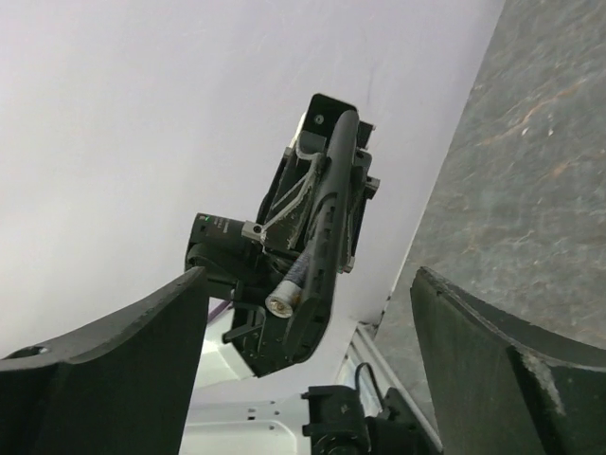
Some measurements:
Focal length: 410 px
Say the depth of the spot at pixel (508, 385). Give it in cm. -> I'd say 7.1 cm.
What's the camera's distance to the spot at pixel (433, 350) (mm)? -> Around 115 mm.
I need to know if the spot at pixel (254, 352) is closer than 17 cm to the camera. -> no
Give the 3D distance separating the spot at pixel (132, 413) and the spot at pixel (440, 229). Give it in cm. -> That's roughly 59.7 cm.
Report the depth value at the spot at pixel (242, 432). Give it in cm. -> Close to 45.5 cm.
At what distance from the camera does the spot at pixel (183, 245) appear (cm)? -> Depth: 72.6 cm.
